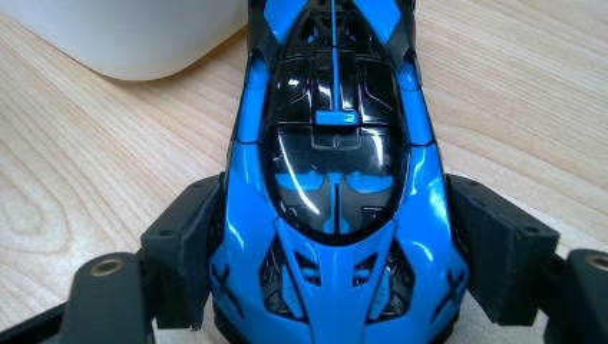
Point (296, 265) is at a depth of 6.8 centimeters.
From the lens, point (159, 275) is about 6.2 centimeters away.
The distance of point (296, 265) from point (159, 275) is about 2.8 centimeters.
